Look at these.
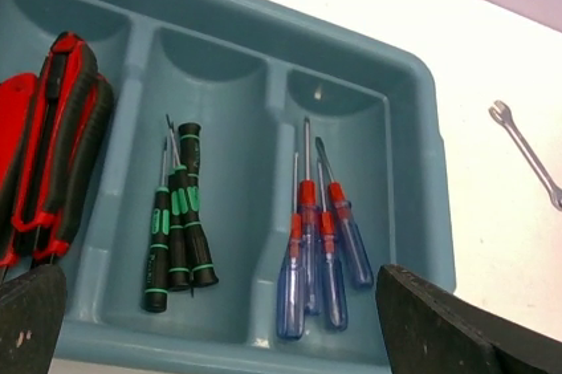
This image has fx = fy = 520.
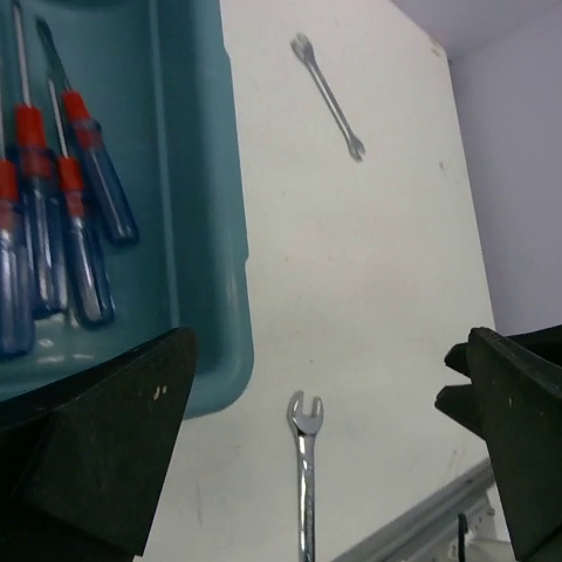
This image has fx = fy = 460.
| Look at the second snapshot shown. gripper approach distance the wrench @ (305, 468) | 45mm |
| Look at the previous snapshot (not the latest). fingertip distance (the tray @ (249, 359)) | 175mm |
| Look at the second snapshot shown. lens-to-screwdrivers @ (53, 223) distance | 258mm |
